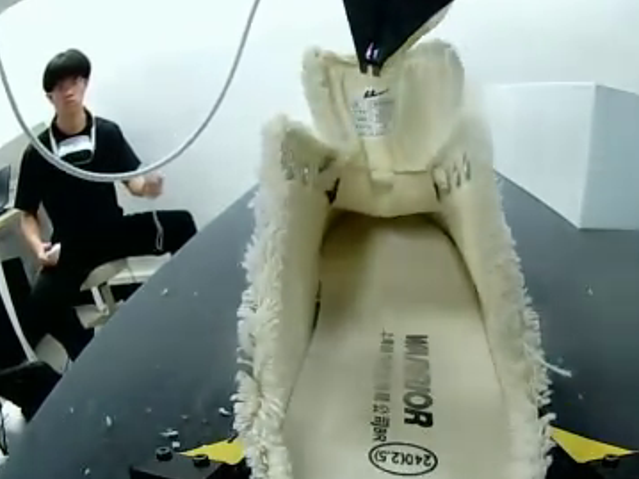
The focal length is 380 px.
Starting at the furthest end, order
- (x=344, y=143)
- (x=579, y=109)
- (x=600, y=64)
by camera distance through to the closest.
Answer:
1. (x=600, y=64)
2. (x=579, y=109)
3. (x=344, y=143)

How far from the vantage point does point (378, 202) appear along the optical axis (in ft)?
0.581

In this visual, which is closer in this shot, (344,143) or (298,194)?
(298,194)

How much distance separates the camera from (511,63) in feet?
3.821

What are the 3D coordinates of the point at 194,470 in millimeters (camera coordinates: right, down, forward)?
(-33, 52, 74)

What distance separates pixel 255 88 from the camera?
4.646 ft

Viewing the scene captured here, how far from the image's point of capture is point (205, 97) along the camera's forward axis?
4.745 feet

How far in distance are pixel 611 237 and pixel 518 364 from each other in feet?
0.941

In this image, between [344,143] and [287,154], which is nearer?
[287,154]

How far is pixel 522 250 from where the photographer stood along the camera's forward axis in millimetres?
256

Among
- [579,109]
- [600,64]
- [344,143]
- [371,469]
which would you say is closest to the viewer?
[371,469]

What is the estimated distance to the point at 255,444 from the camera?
7.4 cm

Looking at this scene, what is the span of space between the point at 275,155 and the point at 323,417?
0.075m

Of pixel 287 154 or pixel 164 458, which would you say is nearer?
pixel 164 458

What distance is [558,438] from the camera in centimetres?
7.6

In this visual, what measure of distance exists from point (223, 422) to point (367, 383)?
0.070 meters

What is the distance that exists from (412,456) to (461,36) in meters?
1.453

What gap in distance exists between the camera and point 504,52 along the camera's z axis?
3.806 feet

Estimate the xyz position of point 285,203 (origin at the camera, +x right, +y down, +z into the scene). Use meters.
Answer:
(-0.010, -0.010, 0.109)

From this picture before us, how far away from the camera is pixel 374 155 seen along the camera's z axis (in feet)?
0.556

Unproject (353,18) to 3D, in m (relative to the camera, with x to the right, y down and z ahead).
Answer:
(0.007, -0.079, 0.117)

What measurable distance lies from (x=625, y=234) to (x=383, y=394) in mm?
326

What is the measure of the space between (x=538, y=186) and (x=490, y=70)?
1.056 meters
